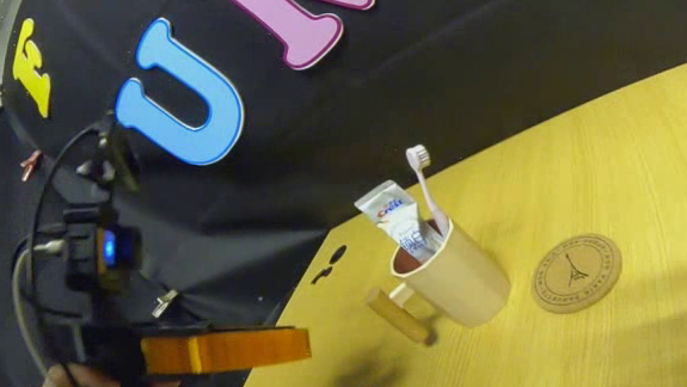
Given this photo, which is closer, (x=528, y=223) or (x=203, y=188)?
(x=528, y=223)

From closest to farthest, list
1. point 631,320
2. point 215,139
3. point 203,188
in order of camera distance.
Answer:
point 631,320
point 215,139
point 203,188

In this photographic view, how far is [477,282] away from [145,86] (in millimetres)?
744

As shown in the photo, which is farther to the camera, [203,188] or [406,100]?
[203,188]

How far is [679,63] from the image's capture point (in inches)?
14.59

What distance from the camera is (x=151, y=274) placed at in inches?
45.14

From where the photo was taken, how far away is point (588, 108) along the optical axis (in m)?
0.485

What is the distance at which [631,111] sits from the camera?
391 millimetres

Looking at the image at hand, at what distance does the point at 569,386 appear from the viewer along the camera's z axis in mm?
202

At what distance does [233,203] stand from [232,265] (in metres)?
0.274

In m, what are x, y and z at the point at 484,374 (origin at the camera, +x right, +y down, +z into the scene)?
(0.114, 0.175, 0.276)

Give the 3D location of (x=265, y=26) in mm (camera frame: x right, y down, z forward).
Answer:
(-139, -298, 552)

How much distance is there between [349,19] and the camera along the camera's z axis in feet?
1.686

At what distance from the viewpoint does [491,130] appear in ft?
1.940

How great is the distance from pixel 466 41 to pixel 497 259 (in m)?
0.348

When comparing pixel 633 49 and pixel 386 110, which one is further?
pixel 386 110

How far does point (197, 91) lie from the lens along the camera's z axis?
676 mm

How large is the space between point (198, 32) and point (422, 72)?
393mm

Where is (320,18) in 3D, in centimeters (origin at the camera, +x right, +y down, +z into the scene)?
(-5.0, -29.6, 52.2)

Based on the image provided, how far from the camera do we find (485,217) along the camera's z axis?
0.473m

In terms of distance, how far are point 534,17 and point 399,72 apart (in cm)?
22.1

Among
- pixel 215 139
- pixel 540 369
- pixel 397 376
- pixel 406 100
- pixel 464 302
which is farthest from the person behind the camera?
pixel 215 139

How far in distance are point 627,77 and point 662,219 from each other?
0.326m
